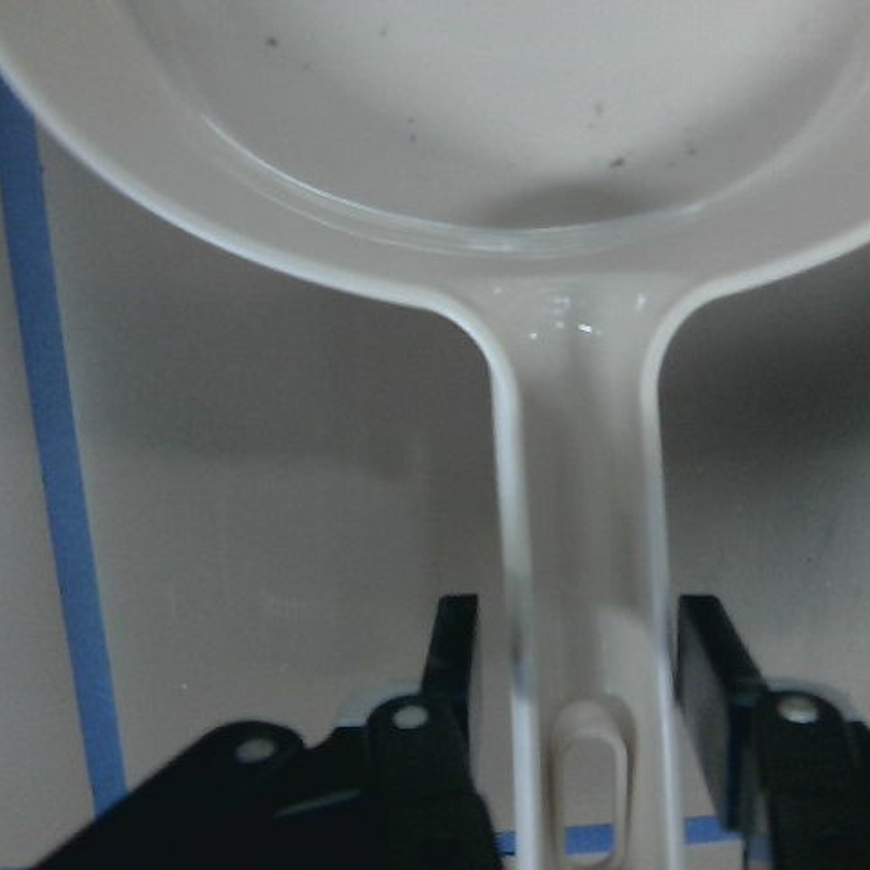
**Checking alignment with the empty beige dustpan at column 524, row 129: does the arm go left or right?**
Left

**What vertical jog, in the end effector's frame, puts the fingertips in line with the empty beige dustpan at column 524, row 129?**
10.0 cm up

